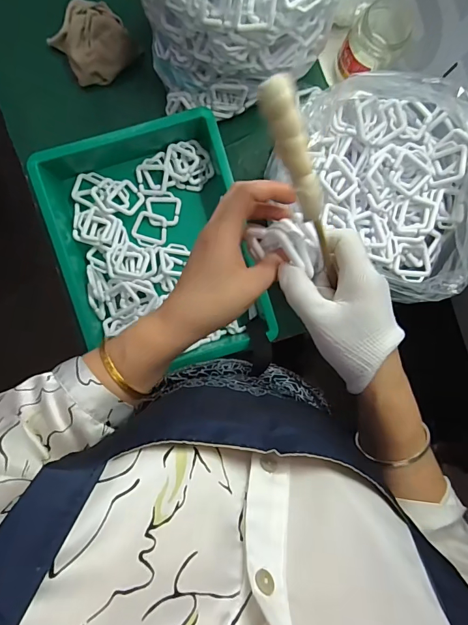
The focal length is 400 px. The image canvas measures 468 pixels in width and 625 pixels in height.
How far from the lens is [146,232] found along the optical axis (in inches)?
24.63

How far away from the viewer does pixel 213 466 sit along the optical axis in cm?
24.4

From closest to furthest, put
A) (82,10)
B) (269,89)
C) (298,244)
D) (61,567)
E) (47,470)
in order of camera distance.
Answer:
(61,567), (47,470), (269,89), (298,244), (82,10)

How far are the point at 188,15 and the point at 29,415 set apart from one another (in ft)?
1.468

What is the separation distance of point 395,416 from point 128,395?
21.9 cm

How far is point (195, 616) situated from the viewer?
0.178m

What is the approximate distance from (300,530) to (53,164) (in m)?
0.576

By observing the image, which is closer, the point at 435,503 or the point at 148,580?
the point at 148,580

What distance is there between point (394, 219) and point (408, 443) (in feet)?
1.053

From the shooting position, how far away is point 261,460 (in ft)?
0.856

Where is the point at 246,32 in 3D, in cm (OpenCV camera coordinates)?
(1.4, -31.8, 44.7)

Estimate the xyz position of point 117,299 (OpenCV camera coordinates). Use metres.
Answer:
(-0.181, -0.021, 0.616)

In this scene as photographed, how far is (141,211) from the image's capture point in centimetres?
61.8

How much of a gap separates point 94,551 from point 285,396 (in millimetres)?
212

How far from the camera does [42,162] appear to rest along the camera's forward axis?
1.827 ft

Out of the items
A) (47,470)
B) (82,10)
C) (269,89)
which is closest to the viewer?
(47,470)

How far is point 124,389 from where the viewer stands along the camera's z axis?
0.336 meters

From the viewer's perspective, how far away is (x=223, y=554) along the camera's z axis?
0.683 ft

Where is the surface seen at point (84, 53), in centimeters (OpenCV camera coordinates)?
(-22.6, -39.1, 59.6)

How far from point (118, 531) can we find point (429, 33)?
0.660m

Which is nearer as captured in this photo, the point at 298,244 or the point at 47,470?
the point at 47,470

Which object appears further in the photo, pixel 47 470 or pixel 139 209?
pixel 139 209

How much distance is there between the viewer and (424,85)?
1.409 ft
